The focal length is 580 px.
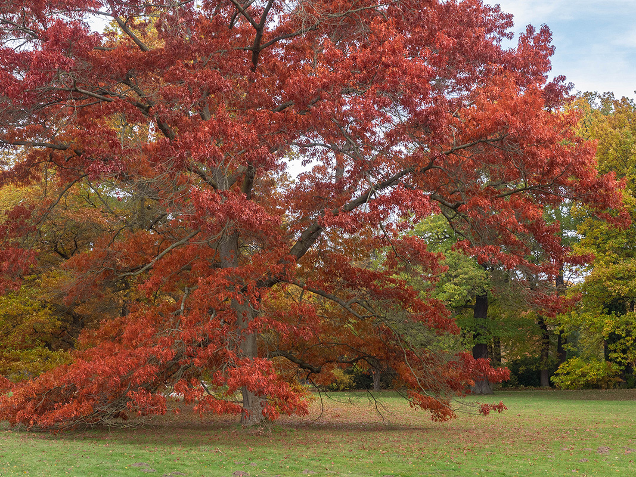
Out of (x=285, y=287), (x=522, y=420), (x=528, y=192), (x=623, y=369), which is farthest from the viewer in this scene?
(x=623, y=369)

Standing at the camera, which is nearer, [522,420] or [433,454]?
[433,454]

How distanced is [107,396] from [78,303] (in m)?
9.71

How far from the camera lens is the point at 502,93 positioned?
1035cm

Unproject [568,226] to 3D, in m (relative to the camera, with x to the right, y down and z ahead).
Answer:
(13.38, -0.65, 30.52)

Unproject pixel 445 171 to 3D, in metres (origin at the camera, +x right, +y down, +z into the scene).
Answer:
(2.60, -1.37, 11.67)

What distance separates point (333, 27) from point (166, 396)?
918cm

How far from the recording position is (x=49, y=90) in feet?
37.8

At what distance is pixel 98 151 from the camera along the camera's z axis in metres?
12.9

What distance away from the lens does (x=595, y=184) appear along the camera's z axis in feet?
34.9

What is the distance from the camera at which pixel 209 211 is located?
1057 centimetres

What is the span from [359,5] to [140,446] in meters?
10.2

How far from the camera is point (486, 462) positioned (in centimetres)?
959

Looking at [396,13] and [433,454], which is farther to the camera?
[396,13]

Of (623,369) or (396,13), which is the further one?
(623,369)

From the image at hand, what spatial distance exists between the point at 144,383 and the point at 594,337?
26.1 meters

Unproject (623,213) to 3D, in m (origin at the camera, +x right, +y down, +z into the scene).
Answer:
(6.27, -0.51, 11.72)

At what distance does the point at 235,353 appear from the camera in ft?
40.5

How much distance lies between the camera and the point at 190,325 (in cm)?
1184

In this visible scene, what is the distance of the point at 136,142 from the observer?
1513 cm

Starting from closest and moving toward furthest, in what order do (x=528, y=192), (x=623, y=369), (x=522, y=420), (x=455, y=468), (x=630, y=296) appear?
1. (x=455, y=468)
2. (x=528, y=192)
3. (x=522, y=420)
4. (x=630, y=296)
5. (x=623, y=369)

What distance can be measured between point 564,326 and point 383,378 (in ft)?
50.0

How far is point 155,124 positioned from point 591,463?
480 inches
